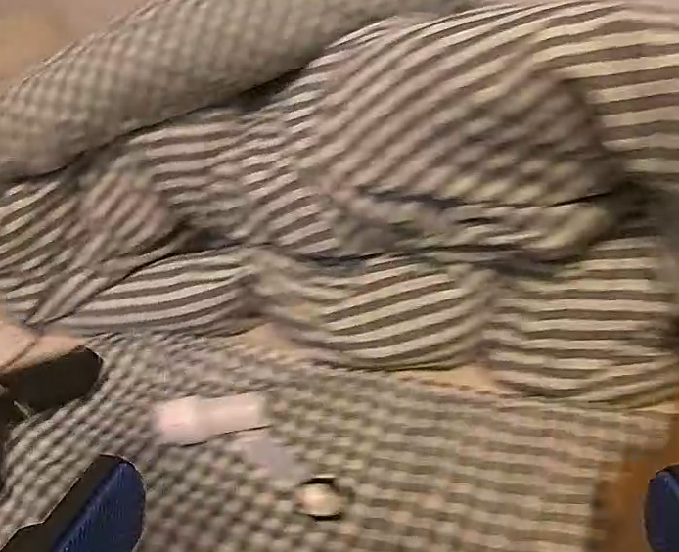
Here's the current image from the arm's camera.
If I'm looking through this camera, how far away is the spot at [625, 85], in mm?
366 millimeters.
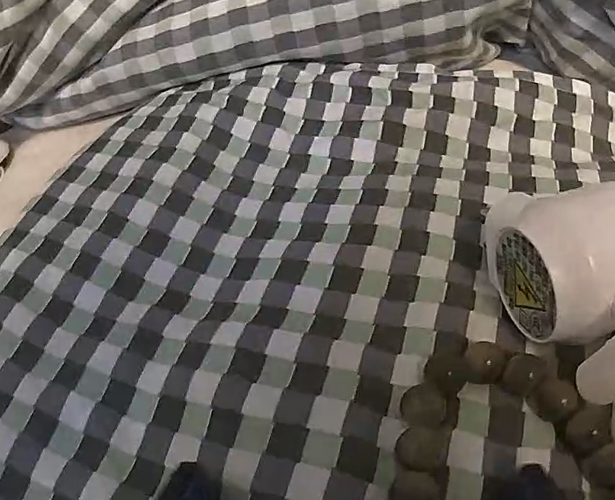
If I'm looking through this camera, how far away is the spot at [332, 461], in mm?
115 millimeters.
